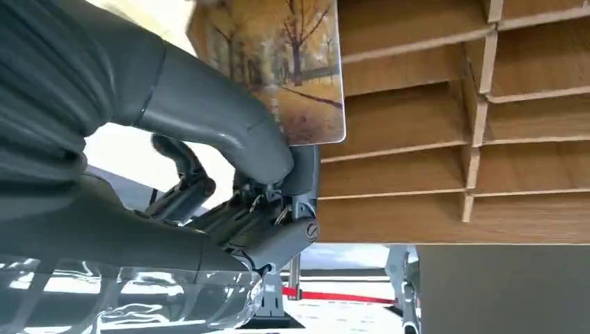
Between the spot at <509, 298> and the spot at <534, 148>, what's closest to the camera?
the spot at <534, 148>
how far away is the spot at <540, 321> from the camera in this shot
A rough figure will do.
224 mm
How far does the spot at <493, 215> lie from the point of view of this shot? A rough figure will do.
162 mm
